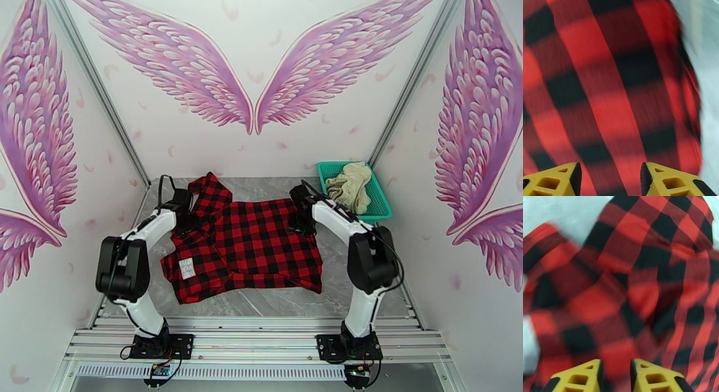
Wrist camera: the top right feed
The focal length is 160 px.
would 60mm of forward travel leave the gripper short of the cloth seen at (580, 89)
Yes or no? Yes
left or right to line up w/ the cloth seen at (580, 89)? Left
